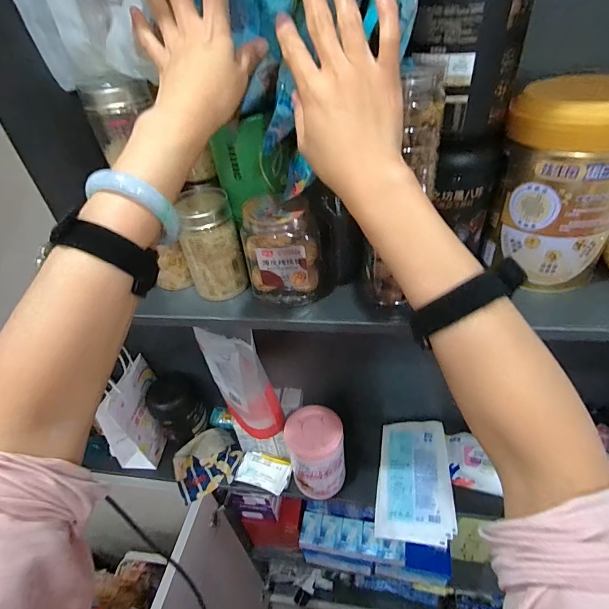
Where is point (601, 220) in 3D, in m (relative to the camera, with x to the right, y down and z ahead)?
(0.299, -0.084, 0.377)

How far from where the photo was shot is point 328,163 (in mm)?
272

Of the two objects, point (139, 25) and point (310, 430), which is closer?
point (139, 25)

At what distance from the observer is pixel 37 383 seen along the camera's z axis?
0.700 feet

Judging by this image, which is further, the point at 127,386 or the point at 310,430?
the point at 127,386

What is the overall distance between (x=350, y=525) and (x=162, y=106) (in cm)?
102.8

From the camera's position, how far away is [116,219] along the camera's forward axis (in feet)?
0.829

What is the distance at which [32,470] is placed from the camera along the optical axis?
0.193 metres

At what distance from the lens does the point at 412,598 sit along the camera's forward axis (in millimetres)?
1227

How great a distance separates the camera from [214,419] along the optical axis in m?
0.867

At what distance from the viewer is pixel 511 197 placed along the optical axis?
0.397 m

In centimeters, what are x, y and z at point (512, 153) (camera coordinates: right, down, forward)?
(21.2, -15.4, 38.2)

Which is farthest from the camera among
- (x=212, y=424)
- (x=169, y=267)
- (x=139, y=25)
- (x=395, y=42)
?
(x=212, y=424)

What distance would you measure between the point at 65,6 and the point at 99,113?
8.6 centimetres

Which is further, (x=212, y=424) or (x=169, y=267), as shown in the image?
(x=212, y=424)

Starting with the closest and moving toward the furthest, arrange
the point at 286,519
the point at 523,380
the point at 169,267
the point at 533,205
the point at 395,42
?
1. the point at 523,380
2. the point at 395,42
3. the point at 533,205
4. the point at 169,267
5. the point at 286,519

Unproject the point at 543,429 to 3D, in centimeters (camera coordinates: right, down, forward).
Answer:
(13.8, 7.3, 21.8)

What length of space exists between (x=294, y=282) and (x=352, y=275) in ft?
0.239

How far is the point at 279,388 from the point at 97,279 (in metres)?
0.594

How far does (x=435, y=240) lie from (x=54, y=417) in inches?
10.19

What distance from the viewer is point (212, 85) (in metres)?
0.284

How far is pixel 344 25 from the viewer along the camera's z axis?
0.870 ft

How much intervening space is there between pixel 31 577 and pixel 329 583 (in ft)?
4.325
